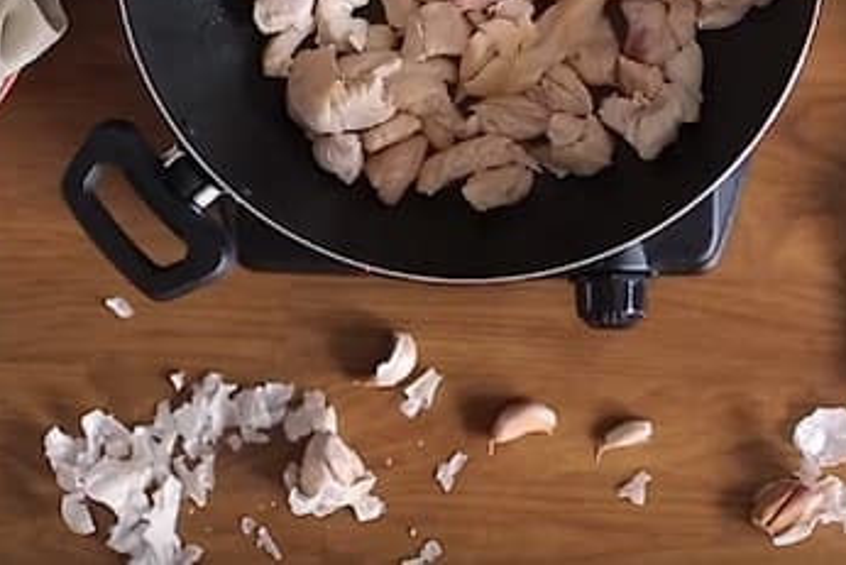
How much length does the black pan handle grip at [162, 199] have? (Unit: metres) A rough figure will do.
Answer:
It's about 0.08 metres long.
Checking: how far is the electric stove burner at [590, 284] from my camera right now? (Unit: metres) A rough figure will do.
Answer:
1.27 metres from the camera.
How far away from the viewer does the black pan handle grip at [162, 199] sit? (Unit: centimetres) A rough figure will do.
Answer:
Estimated at 128 centimetres.
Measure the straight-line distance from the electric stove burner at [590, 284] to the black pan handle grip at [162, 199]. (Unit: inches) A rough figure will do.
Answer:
The distance is about 7 inches.
